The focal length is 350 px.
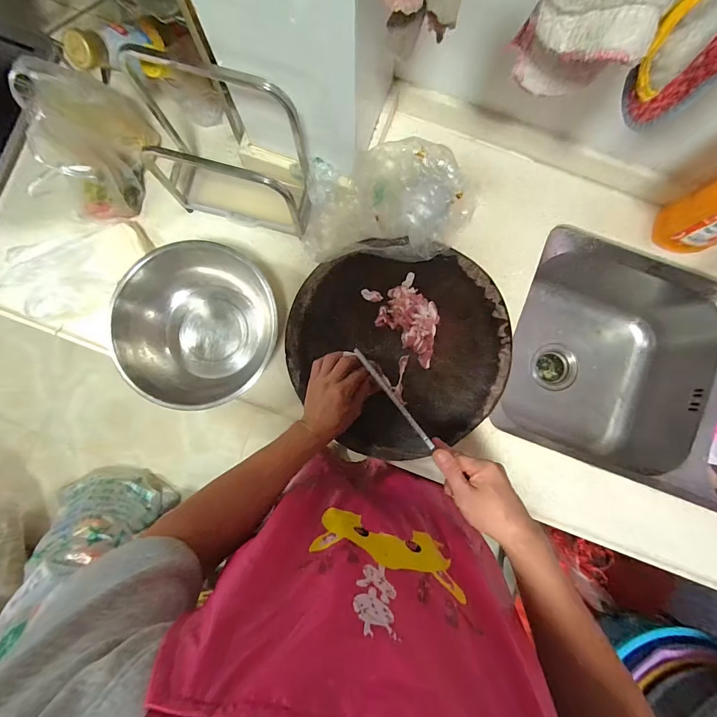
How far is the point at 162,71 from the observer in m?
0.48

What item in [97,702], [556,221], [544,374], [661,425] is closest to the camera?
[97,702]

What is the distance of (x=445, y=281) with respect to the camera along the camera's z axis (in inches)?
23.02

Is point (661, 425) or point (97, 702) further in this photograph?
point (661, 425)

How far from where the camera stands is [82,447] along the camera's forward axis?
4.790 ft

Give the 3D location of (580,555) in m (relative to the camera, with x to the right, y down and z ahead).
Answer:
(0.638, 0.566, 1.003)

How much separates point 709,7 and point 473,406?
455 mm

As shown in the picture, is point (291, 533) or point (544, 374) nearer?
point (291, 533)

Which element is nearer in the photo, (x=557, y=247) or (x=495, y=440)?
(x=495, y=440)

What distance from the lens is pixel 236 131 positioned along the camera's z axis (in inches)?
23.61

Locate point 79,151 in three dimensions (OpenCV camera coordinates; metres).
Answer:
(-0.422, -0.313, 0.530)

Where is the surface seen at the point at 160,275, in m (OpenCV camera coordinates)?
(-0.324, -0.136, 0.572)

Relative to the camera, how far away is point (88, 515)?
1.07m

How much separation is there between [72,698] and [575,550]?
3.918 feet

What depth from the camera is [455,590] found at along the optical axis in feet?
1.07

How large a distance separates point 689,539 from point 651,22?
729 millimetres

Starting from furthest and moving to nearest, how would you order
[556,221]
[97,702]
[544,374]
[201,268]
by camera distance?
[544,374], [556,221], [201,268], [97,702]

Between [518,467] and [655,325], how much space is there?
1.709 ft

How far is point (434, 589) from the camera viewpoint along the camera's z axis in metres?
0.31

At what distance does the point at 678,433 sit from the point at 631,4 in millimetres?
722

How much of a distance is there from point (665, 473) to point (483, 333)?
0.45 metres

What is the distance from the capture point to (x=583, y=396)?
84.9 centimetres

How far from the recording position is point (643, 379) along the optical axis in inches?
31.20
